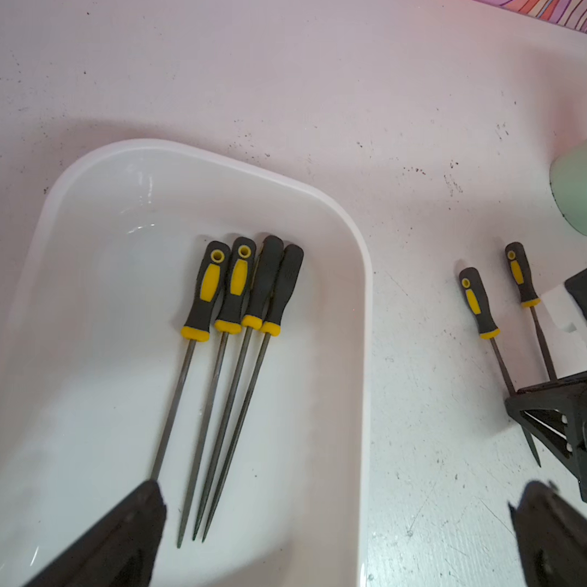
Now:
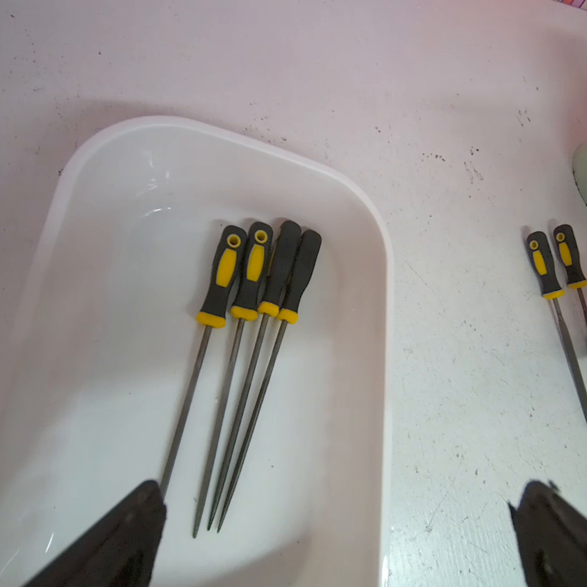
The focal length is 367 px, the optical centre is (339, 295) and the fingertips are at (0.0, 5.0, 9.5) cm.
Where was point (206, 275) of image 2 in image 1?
[190, 290]
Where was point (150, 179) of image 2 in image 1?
[134, 197]
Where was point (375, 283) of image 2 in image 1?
[354, 297]
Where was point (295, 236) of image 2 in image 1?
[278, 250]
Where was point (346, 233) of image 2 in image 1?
[327, 247]
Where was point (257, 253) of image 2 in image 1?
[241, 268]
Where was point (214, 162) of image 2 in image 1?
[197, 181]
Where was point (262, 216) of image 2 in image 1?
[245, 231]
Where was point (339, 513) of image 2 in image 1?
[320, 521]
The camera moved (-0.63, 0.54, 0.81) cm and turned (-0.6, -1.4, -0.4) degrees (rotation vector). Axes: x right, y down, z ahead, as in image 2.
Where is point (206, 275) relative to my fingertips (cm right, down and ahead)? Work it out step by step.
Same point in image 1: (190, 290)
Lens distortion: small, but non-square pixels can throw off triangulation
Estimated depth ≈ 23.3 cm
Right of the camera = (x - centre x) * depth / focal length = (206 - 339) * 23.3 / 367 = -8.4 cm
Down from the camera = (y - centre y) * depth / focal length = (275 - 295) * 23.3 / 367 = -1.3 cm
Offset = (right, down, depth) - fingertips = (-8.4, -1.3, 23.3) - (0.0, 5.0, 9.5) = (-8.4, -6.3, 13.8) cm
Between the fingers? no
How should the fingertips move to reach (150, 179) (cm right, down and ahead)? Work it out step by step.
Same point in image 1: (134, 197)
Lens distortion: small
Corrected for the turn = (134, 197) rotated by (0.6, 1.4, 0.4) degrees = (146, 193)
Parallax in y = 193 - 179 = 14 px
Pixels from centre = 193 - 295 = -102 px
Depth = (focal length * move down - pixels from centre * move ahead) / parallax = (367 * 0.54 - (-102) * 0.81) / 14 = (198.18 - (-82.62)) / 14 = 280.8 / 14 = 20.1 cm
Right of the camera ≈ -10.4 cm
Down from the camera ≈ -6.0 cm
Offset = (right, down, depth) - fingertips = (-10.4, -6.0, 20.1) - (0.0, 5.0, 9.5) = (-10.4, -11.0, 10.6) cm
Between the fingers? no
